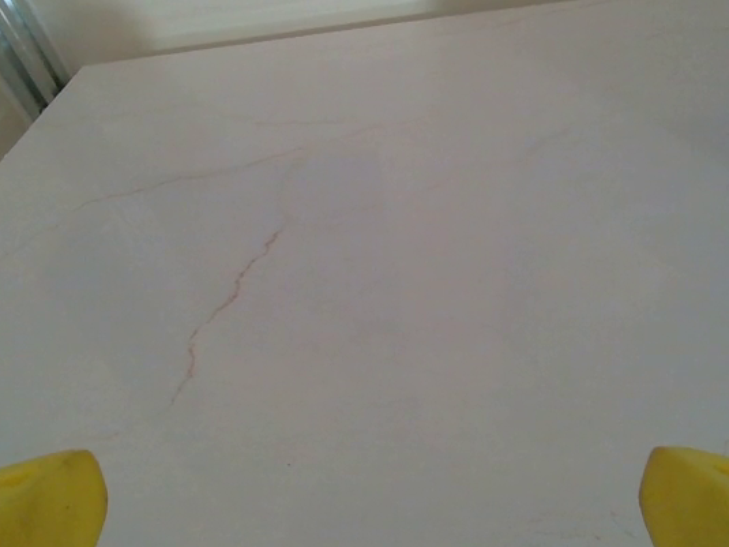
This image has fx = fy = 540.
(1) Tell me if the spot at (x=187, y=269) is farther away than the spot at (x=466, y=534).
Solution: Yes.
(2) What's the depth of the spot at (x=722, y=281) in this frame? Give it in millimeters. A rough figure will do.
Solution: 197 mm from the camera.
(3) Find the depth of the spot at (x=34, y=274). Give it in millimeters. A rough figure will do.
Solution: That's 263 mm.
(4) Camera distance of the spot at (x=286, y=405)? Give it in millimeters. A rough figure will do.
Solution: Approximately 190 mm.
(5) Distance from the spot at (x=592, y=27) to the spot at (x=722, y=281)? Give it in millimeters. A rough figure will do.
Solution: I get 218 mm.
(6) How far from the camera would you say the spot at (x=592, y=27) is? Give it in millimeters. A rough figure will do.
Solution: It's 344 mm away.
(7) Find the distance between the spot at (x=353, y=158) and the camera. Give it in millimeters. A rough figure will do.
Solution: Looks like 287 mm.
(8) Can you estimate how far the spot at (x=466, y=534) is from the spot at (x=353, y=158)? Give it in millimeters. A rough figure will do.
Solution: The distance is about 194 mm.
